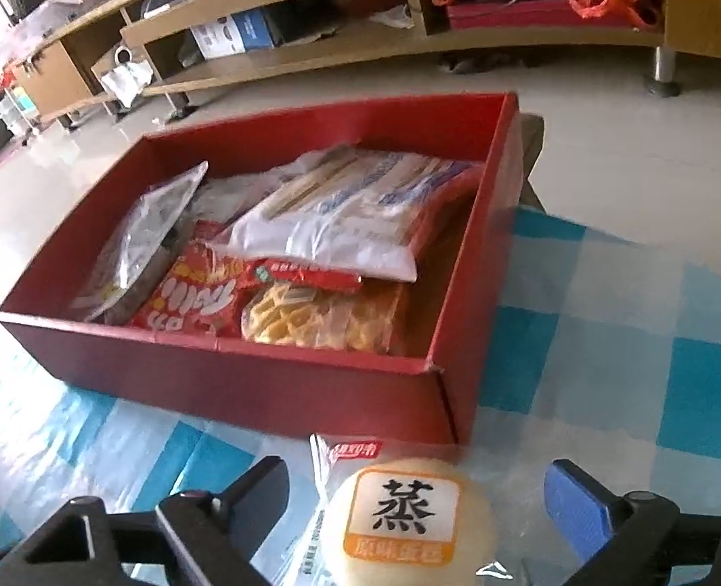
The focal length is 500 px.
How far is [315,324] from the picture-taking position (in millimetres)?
219

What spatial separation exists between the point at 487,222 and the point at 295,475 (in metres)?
0.135

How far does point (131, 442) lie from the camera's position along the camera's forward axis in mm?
253

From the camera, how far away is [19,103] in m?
1.761

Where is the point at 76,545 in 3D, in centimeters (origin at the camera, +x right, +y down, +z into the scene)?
(-5.3, 4.3, 7.3)

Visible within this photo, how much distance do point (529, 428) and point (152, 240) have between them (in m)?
0.232

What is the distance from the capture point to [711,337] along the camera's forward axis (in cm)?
18.8

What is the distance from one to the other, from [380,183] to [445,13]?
69.3cm

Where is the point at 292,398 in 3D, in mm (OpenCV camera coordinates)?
(-26, 39, 187)

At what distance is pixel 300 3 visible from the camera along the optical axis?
96.2 cm

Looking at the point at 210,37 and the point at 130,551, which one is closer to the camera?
the point at 130,551

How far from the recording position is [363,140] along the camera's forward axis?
30.6 cm

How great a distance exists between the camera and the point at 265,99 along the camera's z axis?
109.3 centimetres

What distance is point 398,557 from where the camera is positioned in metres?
0.140

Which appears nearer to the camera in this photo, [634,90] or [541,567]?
[541,567]

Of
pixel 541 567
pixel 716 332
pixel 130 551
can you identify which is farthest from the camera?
pixel 716 332

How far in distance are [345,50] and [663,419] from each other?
874 mm

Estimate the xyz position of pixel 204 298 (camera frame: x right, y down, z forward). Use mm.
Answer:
(-88, 2, 277)

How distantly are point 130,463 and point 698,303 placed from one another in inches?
11.93

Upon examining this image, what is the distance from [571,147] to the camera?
0.692 m

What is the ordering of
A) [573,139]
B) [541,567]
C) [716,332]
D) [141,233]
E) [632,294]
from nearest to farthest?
[541,567]
[716,332]
[632,294]
[141,233]
[573,139]

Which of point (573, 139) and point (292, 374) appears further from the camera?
point (573, 139)

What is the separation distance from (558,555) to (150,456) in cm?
20.4
